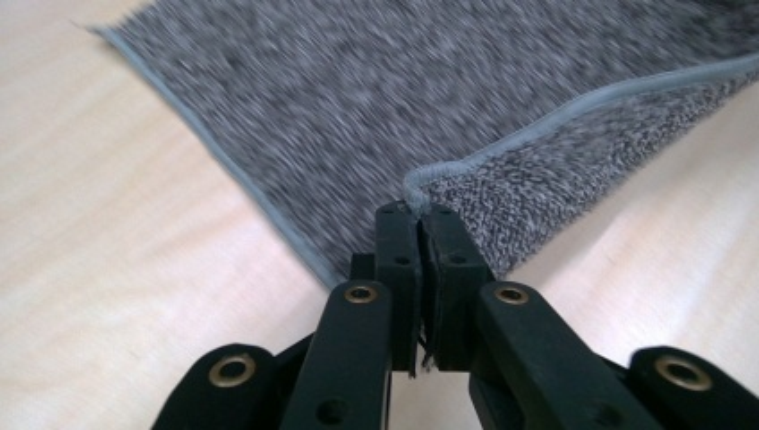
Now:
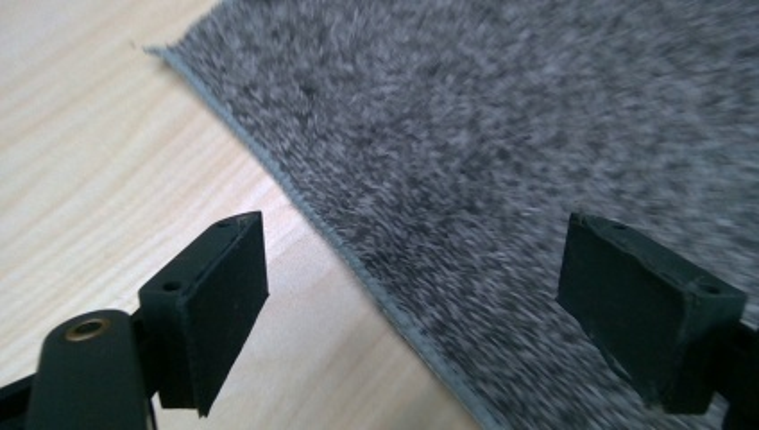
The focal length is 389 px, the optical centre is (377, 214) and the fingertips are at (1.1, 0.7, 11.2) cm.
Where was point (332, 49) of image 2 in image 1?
[260, 31]
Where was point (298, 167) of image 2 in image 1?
[219, 124]
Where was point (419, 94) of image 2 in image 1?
[334, 65]
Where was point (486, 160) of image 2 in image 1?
[385, 114]
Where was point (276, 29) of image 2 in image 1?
[212, 16]
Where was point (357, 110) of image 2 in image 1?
[277, 78]
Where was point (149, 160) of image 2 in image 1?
[84, 124]
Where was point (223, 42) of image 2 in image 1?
[163, 26]
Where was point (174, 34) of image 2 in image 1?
[118, 19]
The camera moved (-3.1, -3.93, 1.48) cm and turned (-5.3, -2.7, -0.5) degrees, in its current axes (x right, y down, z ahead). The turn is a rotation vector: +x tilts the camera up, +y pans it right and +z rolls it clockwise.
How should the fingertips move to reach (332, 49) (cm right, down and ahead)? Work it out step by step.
Match in image 1: (260, 31)
Lens distortion: small
With the camera's turn undone = (260, 31) rotated by (5.3, 2.7, 0.5) degrees = (276, -13)
Shift in y = -13 - 49 = -62 px
Pixels from centre = -13 - 214 = -227 px
Depth = (focal length × move down - pixels from centre × move ahead) / shift = (389 × (-3.93) - (-227) × 1.48) / (-62) = (-1528.77 - (-335.96)) / (-62) = -1192.81 / (-62) = 19.2 cm
Right of the camera = (x - centre x) × depth / focal length = (332 - 377) × 19.2 / 389 = -2.2 cm
Down from the camera = (y - centre y) × depth / focal length = (49 - 214) × 19.2 / 389 = -8.1 cm
Offset = (right, down, depth) - fingertips = (-2.2, -8.1, 19.2) - (1.1, 0.7, 11.2) = (-3.3, -8.8, 8.0) cm
Between the fingers? no
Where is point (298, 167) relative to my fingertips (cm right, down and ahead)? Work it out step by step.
Match in image 1: (219, 124)
Lens distortion: small
With the camera's turn undone = (219, 124) rotated by (5.3, 2.7, 0.5) degrees = (237, 86)
Shift in y = 86 - 167 = -81 px
Pixels from centre = 86 - 214 = -128 px
Depth = (focal length × move down - pixels from centre × move ahead) / shift = (389 × (-3.93) - (-128) × 1.48) / (-81) = (-1528.77 - (-189.44)) / (-81) = -1339.33 / (-81) = 16.5 cm
Right of the camera = (x - centre x) × depth / focal length = (298 - 377) × 16.5 / 389 = -3.4 cm
Down from the camera = (y - centre y) × depth / focal length = (167 - 214) × 16.5 / 389 = -2.0 cm
Offset = (right, down, depth) - fingertips = (-3.4, -2.0, 16.5) - (1.1, 0.7, 11.2) = (-4.5, -2.7, 5.3) cm
Between the fingers? no
